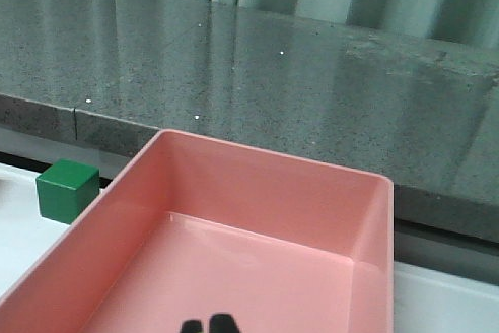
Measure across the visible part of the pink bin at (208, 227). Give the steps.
Physical size: about 25.4 cm
Edge pixels: (5, 294), (392, 304)
Size in the image = sqrt((392 - 5)^2 + (304 - 294)^2) = 387 px
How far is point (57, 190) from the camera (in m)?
0.52
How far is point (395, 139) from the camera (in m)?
0.58
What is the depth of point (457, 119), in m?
0.65
